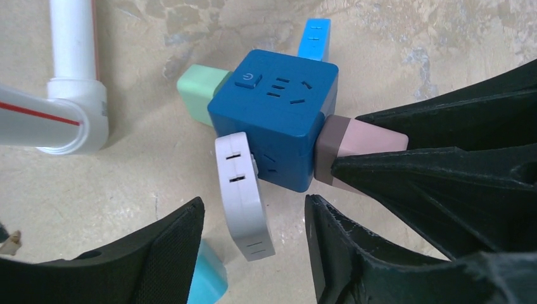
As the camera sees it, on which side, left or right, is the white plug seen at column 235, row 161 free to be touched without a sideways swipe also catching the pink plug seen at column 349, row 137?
left

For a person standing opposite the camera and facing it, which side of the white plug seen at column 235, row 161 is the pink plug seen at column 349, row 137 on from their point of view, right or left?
left

